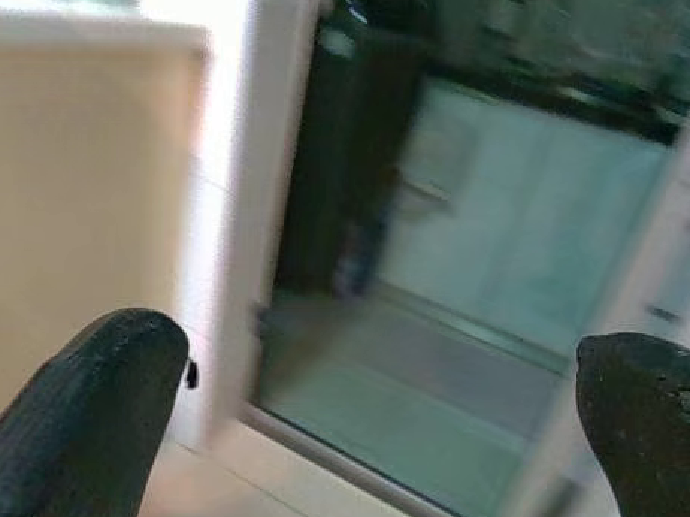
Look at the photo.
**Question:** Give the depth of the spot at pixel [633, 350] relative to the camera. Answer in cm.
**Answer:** approx. 8.6cm

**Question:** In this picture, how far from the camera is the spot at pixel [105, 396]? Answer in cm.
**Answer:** approx. 7.2cm

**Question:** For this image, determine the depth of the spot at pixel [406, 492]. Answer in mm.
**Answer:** approx. 1175mm

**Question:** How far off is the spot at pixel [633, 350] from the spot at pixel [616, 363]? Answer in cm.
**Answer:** approx. 0.3cm

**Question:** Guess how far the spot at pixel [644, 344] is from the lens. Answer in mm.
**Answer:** approx. 87mm

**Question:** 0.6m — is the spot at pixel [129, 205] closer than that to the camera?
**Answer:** no

